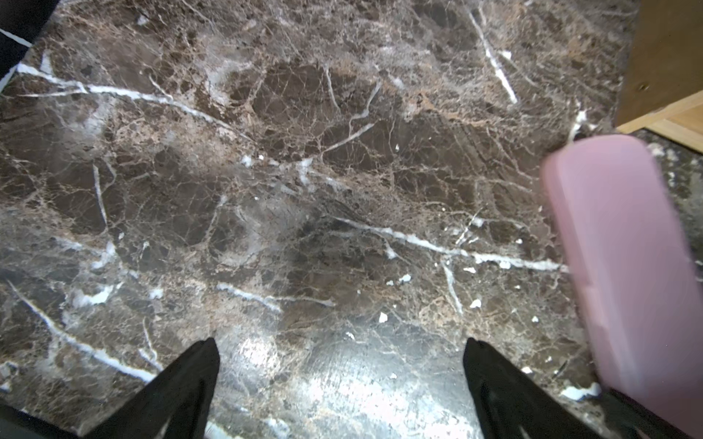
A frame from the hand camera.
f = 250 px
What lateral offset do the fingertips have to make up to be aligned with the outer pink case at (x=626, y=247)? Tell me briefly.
Maybe 21.4 centimeters to the right.

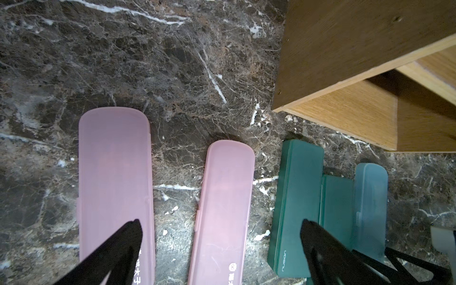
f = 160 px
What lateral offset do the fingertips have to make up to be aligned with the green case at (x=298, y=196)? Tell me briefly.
Maybe 11.8 centimeters to the right.

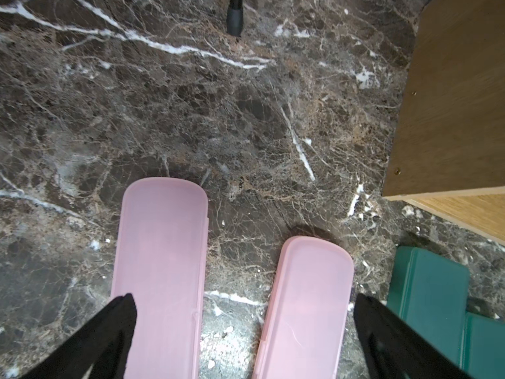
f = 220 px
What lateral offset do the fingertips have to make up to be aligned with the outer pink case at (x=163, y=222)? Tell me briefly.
Maybe 7.4 centimeters to the left.

